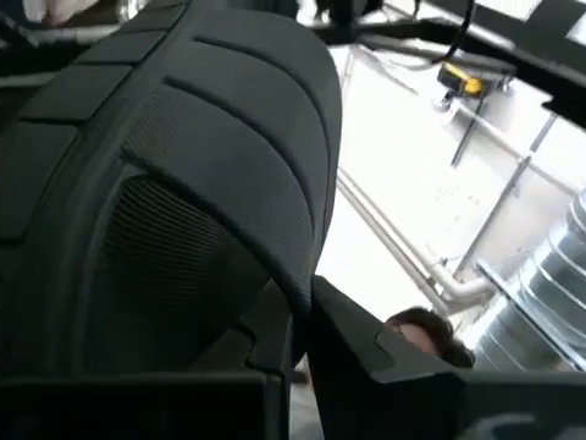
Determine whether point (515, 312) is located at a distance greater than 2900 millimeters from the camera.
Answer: No.
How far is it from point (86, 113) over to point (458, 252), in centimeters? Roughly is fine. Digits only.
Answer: 284
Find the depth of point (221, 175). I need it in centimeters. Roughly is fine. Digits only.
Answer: 8
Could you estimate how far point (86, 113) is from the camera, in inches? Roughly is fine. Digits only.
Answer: 3
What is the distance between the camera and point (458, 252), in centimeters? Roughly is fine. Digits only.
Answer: 268
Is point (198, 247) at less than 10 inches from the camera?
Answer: Yes.
